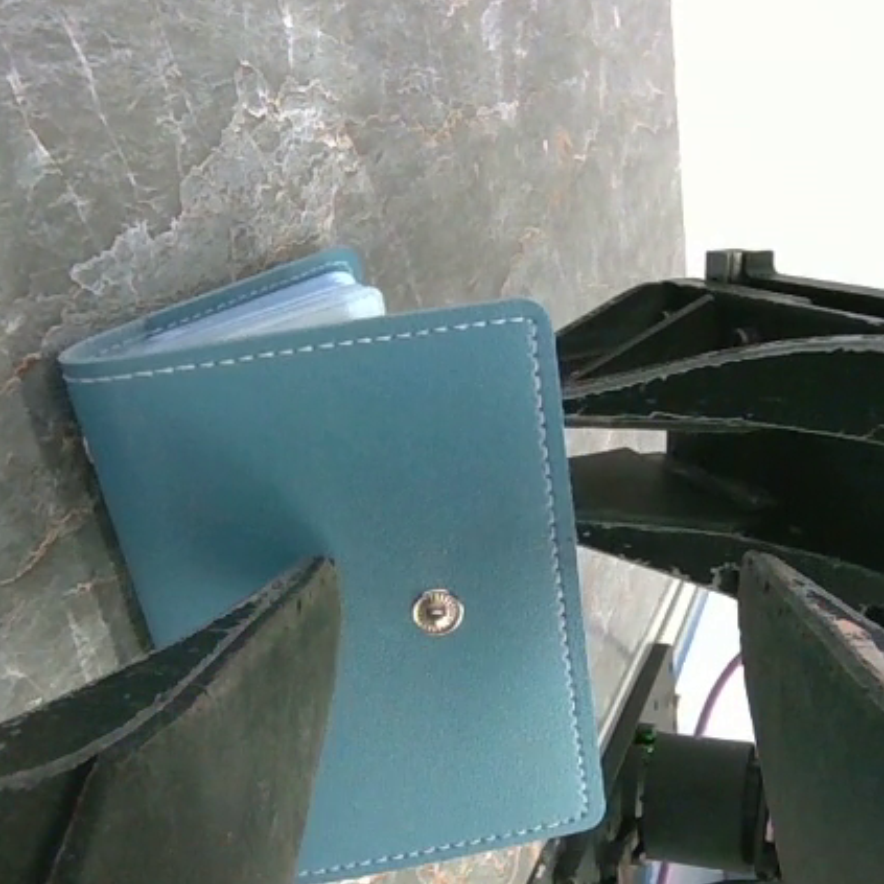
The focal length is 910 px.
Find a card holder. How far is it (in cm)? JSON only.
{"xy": [352, 442], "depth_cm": 14.4}
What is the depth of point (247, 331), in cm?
15.5
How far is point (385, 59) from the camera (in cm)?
23.8
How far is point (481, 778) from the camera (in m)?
0.164
